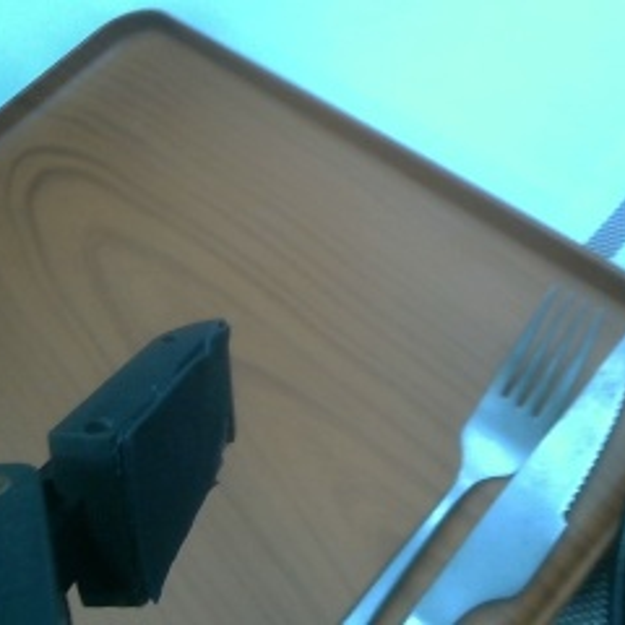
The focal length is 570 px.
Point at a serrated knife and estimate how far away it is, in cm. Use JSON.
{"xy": [488, 571], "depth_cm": 16.4}
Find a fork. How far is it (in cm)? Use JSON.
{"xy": [527, 399], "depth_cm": 18.6}
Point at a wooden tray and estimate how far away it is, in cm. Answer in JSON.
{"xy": [165, 196], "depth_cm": 27.3}
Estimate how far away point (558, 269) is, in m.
0.205
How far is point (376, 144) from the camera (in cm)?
25.0
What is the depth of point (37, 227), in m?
0.284
